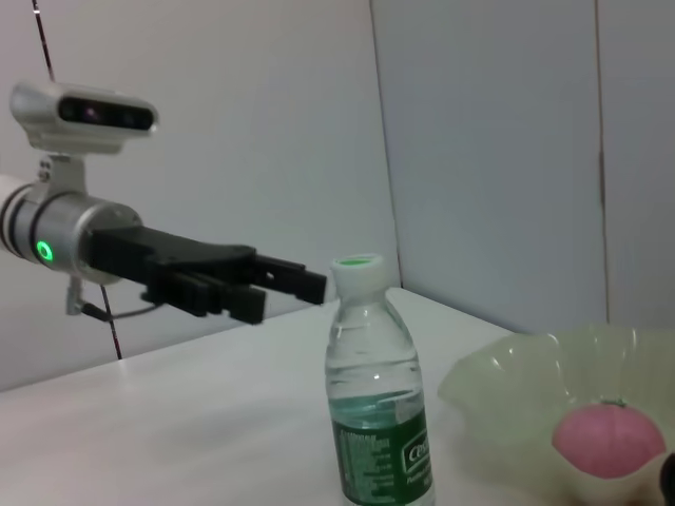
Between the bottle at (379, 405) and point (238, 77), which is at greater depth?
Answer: point (238, 77)
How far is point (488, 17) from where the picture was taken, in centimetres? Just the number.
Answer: 63.7
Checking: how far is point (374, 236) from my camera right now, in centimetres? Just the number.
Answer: 91.6
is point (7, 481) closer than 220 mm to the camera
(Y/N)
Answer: N.
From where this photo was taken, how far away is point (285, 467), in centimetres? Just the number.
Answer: 50.3
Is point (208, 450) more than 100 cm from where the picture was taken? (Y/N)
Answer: N.
